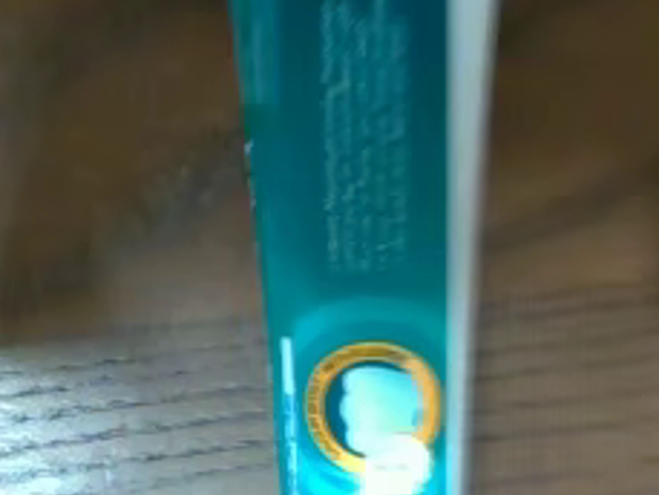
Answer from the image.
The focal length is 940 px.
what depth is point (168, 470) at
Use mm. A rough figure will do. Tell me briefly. Maybe 124 millimetres.
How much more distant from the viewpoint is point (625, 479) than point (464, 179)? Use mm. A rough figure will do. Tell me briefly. Approximately 26 millimetres.
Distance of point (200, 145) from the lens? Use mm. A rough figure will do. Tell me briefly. Depth: 114 millimetres.
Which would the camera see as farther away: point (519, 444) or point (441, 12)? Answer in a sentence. The more distant is point (519, 444).
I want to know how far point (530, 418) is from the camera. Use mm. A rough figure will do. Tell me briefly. Around 126 millimetres.
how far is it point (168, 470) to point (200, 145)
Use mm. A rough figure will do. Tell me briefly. Roughly 44 millimetres.
